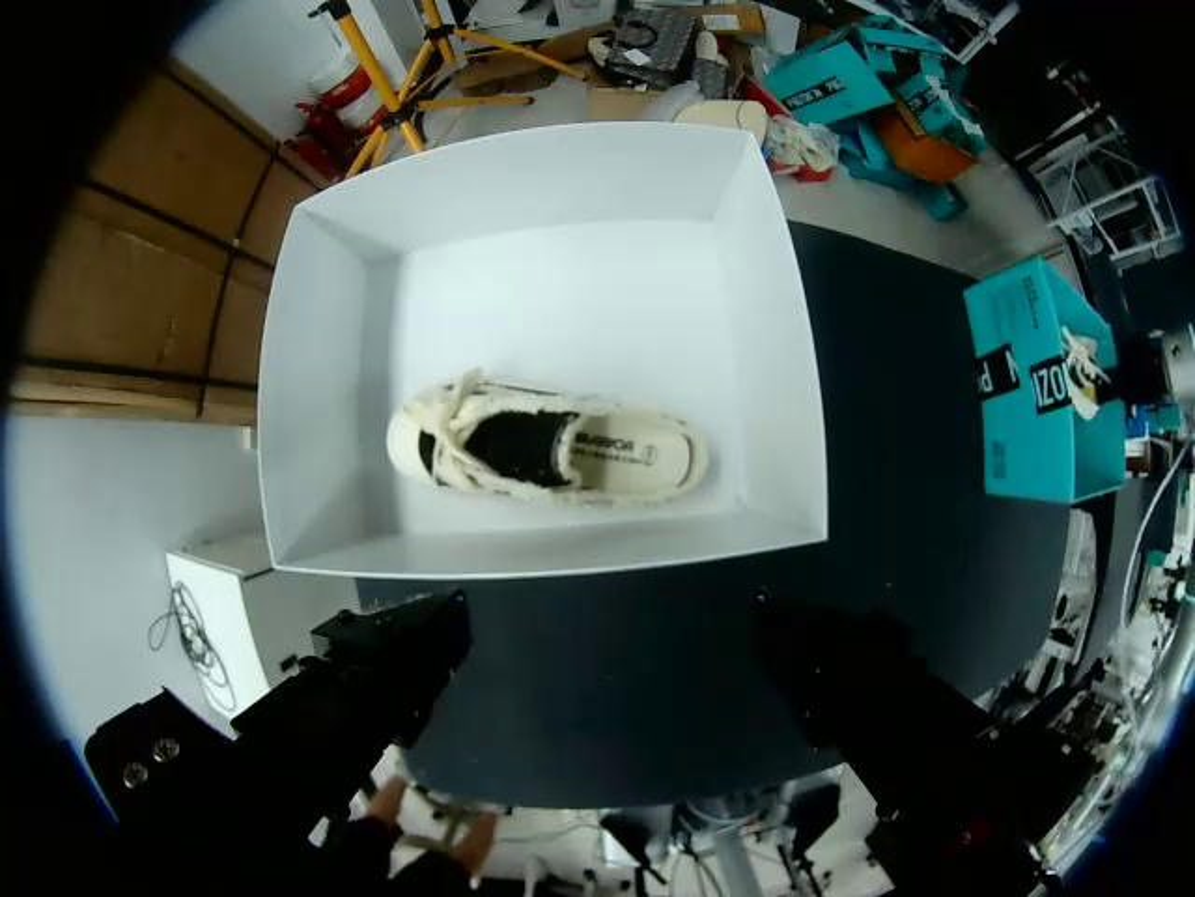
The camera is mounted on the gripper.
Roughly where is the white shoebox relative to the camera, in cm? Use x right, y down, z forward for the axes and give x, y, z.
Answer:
(0.3, -18.7, 34.0)
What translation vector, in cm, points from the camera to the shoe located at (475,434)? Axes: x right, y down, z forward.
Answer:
(-10.1, -1.8, 28.7)
